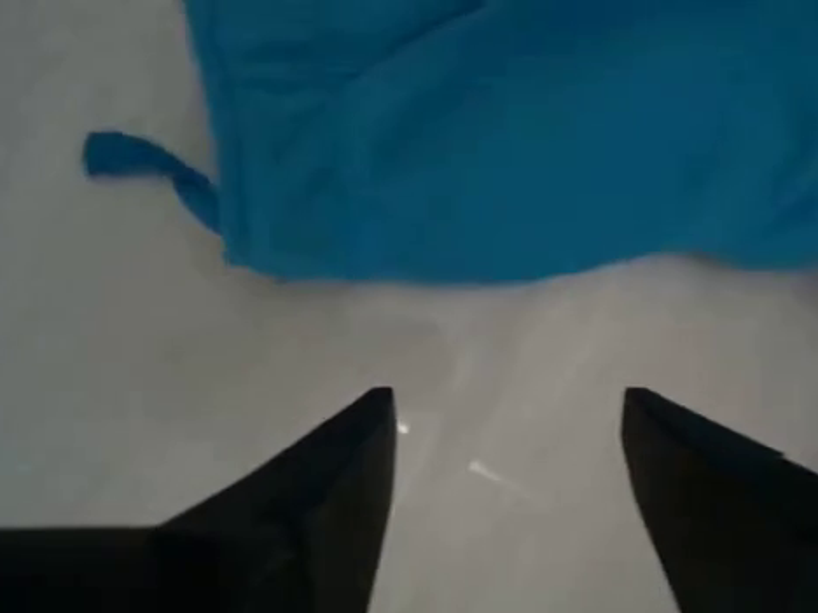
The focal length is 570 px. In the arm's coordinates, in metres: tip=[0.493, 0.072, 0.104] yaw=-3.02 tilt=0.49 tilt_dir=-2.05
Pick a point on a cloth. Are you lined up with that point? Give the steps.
Cloth: pixel (605, 140)
Where the gripper would land: (420, 385)
Error right in the image ≈ 0.066 m
Error up in the image ≈ 0.091 m
Image right, in the arm's axes = (cos(yaw), sin(yaw)) = (cos(-3.02), sin(-3.02)) = (-0.993, -0.121)
Image up, in the arm's axes = (-sin(yaw), cos(yaw)) = (0.121, -0.993)
Move = error right × image right + error up × image up = 0.066 × (-0.993, -0.121) + 0.091 × (0.121, -0.993) = (-0.055, -0.098) m
Goal = tip + move = (0.493, 0.072) + (-0.055, -0.098) = (0.438, -0.026) m
Length of the move = √((-0.055)² + (-0.098)²) = 0.112 m
Lined up (within 0.02 m)? 0.112 ≥ 0.02, so no
